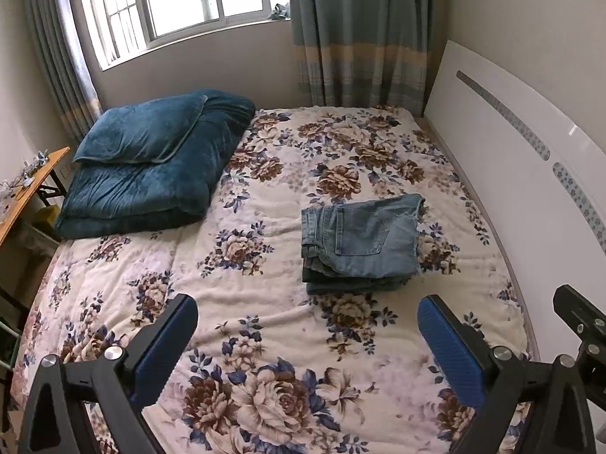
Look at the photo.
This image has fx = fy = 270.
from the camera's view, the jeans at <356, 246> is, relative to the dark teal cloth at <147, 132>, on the right.
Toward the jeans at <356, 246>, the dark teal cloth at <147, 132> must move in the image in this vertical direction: down.
